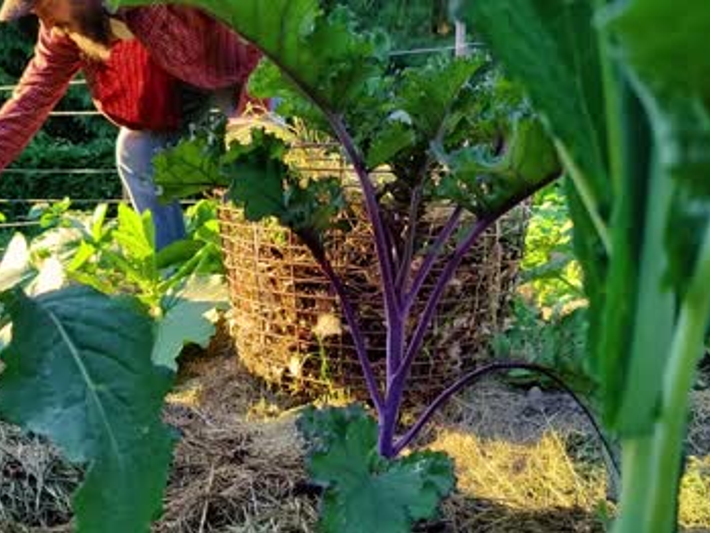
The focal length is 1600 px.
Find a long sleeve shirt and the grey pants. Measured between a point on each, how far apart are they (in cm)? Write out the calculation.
Long sleeve shirt: at (119, 78), depth ~ 418.6 cm
Grey pants: at (149, 147), depth ~ 436.3 cm
Gap across the image ~ 17.9 cm
Depth gap = 436.3 - 418.6 = 17.7 cm
Distance = sqrt(gap across the image**2 + depth gap**2) = sqrt(17.9**2 + 17.7**2) = 25.2 cm
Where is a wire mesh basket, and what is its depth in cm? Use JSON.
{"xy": [314, 318], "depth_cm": 338.3}
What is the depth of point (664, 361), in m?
1.800
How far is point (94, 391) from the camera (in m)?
2.266
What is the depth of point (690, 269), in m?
1.767
